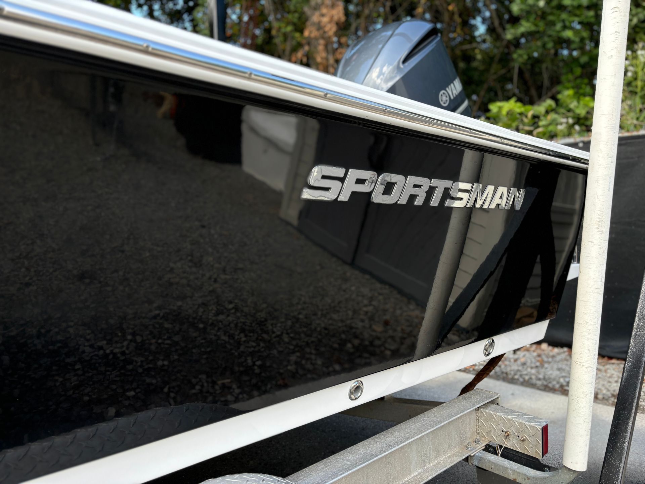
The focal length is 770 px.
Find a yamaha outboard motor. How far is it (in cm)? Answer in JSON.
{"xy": [407, 65], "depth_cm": 304.9}
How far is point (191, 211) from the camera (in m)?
2.080
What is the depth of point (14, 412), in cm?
191.8
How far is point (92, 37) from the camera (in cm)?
184.1
